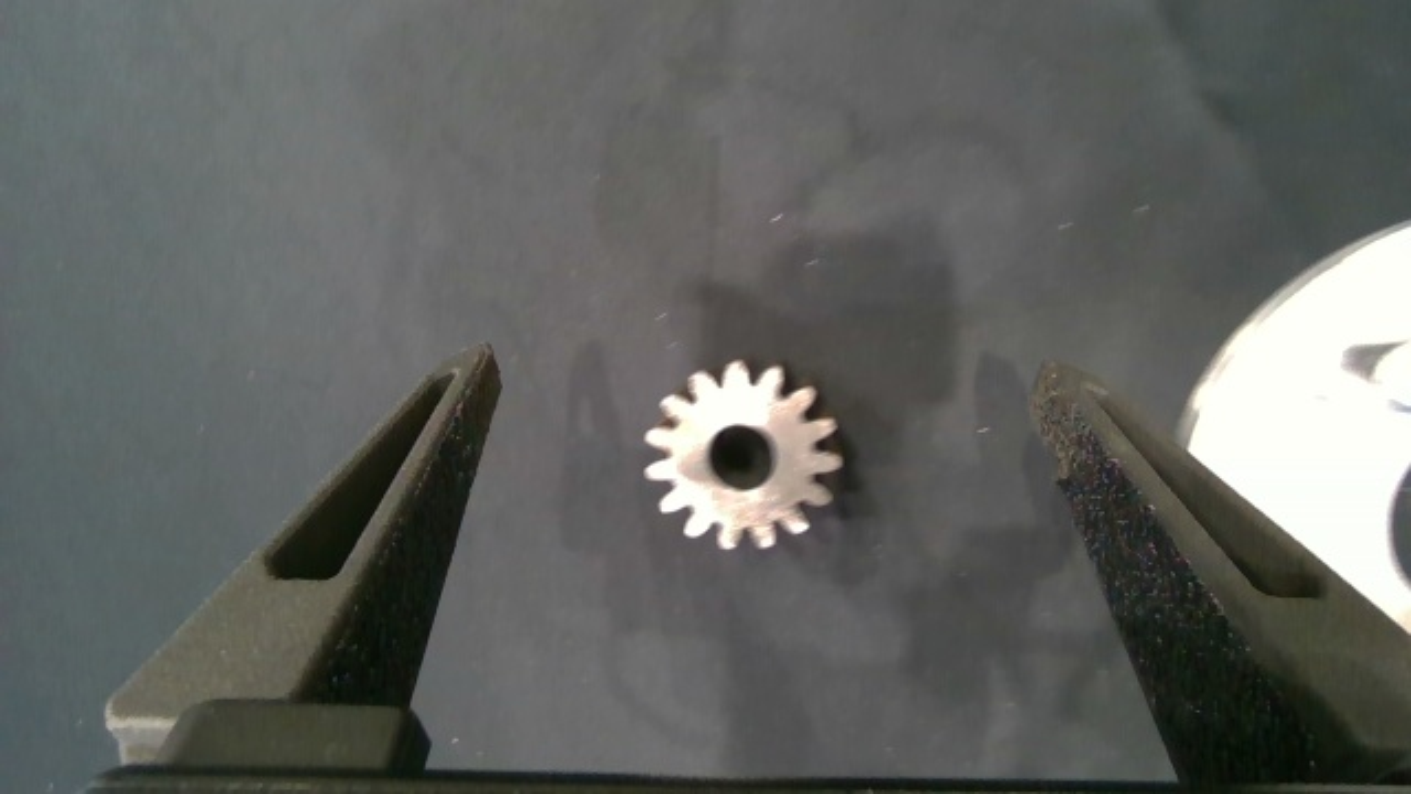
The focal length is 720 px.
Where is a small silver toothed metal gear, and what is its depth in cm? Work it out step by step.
Pixel: (737, 437)
Endpoints: (669, 455), (838, 455)
Span in the image = 838 - 669 = 169 px
Real span ~ 3.8 cm
Depth = focal length * real span / span in the image = 720 * 3.8 / 169 = 16.2 cm
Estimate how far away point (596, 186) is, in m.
0.17
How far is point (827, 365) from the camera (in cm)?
17.5
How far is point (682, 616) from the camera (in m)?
0.19
